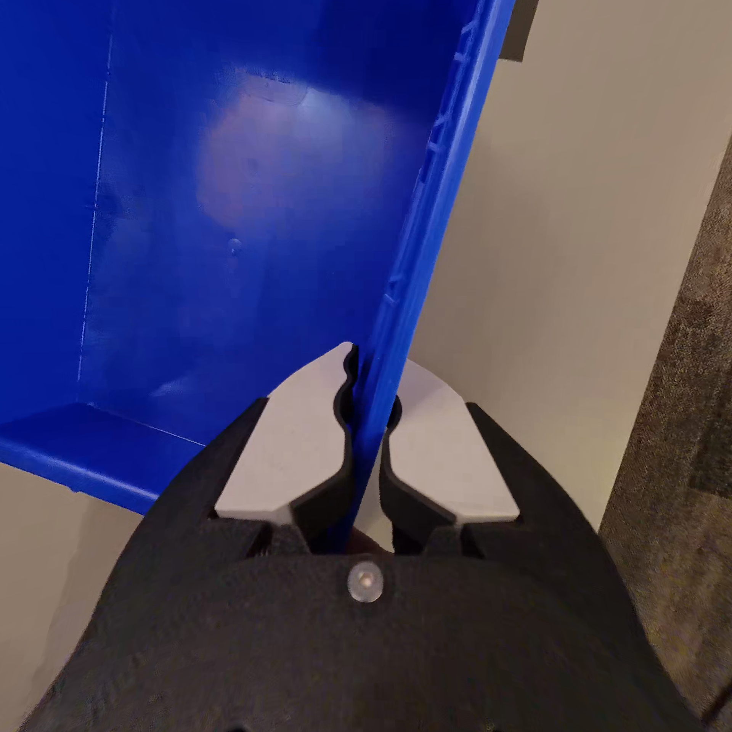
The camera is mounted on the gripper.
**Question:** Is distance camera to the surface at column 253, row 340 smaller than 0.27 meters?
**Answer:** Yes.

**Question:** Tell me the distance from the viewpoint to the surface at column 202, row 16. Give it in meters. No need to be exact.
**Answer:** Around 0.15 meters.

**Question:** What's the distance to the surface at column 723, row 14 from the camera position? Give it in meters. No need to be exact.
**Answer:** It's 0.16 meters away.

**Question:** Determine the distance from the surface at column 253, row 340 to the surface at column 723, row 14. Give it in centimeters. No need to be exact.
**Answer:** Around 31 centimeters, point to point.

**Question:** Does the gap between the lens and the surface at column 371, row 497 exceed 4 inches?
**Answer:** Yes.

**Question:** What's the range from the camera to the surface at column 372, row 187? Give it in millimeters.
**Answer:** Roughly 158 millimeters from the viewpoint.

